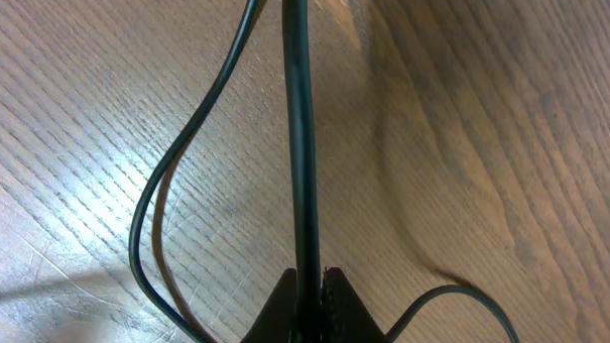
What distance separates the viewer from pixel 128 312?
17.9 cm

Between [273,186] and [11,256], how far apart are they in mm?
135

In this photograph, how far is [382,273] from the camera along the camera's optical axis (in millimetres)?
196

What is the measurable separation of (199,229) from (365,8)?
0.473ft

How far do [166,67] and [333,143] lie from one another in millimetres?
91

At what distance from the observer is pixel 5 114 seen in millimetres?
153

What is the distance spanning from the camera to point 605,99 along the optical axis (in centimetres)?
19.5

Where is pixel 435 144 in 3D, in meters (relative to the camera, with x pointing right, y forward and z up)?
(0.074, 0.185, 0.015)

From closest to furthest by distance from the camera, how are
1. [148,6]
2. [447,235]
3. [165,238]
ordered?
[148,6], [165,238], [447,235]

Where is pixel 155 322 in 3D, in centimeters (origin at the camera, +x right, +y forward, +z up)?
(-8.3, 18.2, -8.4)

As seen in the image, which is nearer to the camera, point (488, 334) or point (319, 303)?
point (319, 303)

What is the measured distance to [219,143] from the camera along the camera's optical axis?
0.555 feet

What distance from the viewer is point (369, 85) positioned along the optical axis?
174mm

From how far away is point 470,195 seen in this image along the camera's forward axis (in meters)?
0.194

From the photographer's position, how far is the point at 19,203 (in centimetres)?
16.1

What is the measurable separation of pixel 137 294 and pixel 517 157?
0.762ft

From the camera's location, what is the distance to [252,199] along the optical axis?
17.7cm

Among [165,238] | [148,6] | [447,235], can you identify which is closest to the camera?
[148,6]

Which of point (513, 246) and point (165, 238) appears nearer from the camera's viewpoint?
point (165, 238)

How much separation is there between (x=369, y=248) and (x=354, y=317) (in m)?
0.131

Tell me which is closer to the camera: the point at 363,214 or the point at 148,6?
the point at 148,6

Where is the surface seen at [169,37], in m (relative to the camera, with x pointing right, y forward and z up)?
(-0.064, 0.157, 0.064)
